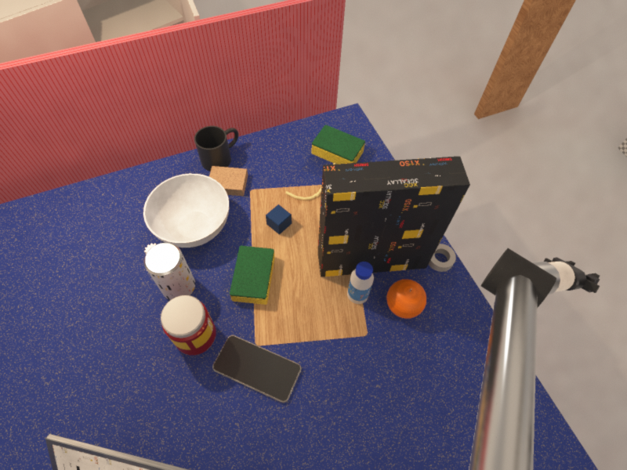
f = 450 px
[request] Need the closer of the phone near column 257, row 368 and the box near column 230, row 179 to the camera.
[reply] The phone
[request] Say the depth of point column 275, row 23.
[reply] Around 104.3 cm
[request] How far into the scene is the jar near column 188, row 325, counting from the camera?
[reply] Around 73.4 cm
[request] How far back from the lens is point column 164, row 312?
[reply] Around 74.4 cm
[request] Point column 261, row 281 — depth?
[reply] Around 85.9 cm
